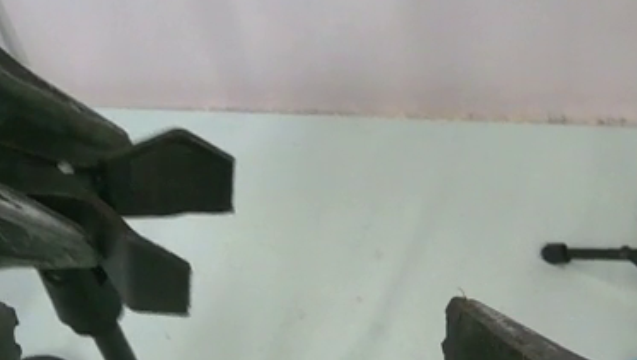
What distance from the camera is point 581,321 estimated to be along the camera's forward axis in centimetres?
52.5

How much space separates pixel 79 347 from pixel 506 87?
466 mm

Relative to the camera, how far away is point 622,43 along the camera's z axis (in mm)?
678

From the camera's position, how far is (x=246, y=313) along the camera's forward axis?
58.7 cm

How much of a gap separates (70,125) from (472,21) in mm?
546

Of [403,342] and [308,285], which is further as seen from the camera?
[308,285]

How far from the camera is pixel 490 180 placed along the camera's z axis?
666 mm

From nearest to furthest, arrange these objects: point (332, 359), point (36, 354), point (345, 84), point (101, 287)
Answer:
point (101, 287)
point (332, 359)
point (36, 354)
point (345, 84)

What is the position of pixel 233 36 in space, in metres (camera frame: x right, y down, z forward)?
(-0.096, -0.156, 0.812)

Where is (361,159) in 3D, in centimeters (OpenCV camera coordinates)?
(3.9, -1.9, 72.3)

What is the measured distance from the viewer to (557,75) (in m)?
0.71

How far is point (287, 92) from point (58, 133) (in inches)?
24.26

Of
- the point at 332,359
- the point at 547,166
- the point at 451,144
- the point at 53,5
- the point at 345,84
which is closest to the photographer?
the point at 332,359

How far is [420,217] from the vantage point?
64.1 centimetres

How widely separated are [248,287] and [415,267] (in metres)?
0.14

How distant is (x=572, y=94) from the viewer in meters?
0.72

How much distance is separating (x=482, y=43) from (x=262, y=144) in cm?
23.7

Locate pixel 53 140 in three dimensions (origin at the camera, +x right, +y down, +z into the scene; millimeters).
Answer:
(-83, -12, 224)

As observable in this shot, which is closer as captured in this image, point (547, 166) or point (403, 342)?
point (403, 342)

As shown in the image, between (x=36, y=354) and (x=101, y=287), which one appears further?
(x=36, y=354)

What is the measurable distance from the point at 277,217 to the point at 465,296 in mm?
194

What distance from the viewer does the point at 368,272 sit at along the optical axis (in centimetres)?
60.1

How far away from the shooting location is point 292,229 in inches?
25.99
